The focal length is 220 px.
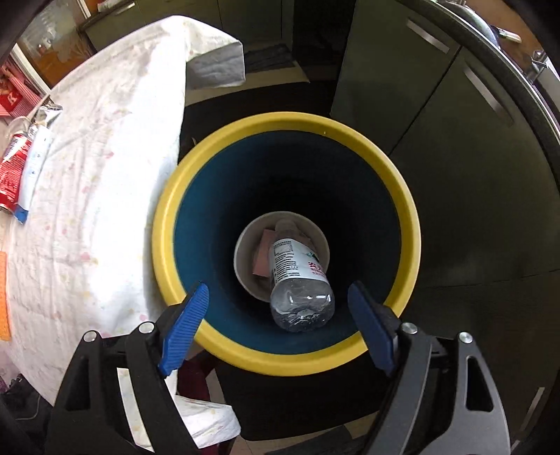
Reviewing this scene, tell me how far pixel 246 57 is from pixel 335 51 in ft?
2.770

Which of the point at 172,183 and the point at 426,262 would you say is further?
the point at 426,262

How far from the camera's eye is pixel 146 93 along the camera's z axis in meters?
0.154

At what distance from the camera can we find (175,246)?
0.559 feet

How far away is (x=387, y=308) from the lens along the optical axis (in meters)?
0.083

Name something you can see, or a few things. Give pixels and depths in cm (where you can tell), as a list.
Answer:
- yellow-rimmed round bin [287,357]: 14.6 cm
- white paper bowl [245,259]: 29.5 cm
- clear plastic water bottle [298,277]

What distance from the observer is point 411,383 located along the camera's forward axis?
0.140ft

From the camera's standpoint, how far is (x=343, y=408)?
0.590 metres

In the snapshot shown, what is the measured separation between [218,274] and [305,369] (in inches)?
6.03

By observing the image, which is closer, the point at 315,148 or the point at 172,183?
the point at 172,183

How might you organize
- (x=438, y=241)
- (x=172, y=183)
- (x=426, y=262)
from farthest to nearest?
1. (x=426, y=262)
2. (x=438, y=241)
3. (x=172, y=183)

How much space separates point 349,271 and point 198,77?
0.459m

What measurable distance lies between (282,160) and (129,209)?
0.163 m

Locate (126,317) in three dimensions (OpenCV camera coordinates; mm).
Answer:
(-110, 64, 119)

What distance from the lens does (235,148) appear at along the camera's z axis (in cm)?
19.6

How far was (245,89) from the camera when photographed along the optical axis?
3.385 ft

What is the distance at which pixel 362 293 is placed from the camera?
0.098 meters

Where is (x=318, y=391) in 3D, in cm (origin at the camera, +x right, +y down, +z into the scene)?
(15.2, 59.2, 61.6)
